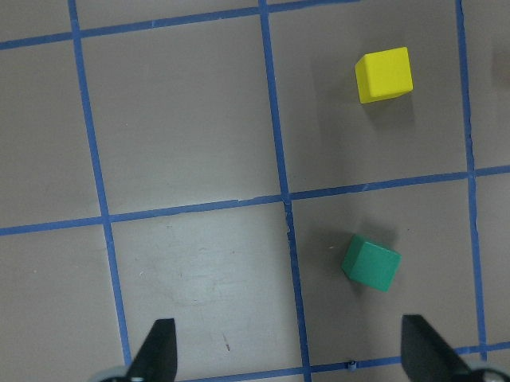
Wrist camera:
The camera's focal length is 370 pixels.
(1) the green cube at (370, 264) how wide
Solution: roughly 2.4 inches
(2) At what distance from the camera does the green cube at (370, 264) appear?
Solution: roughly 17.6 inches
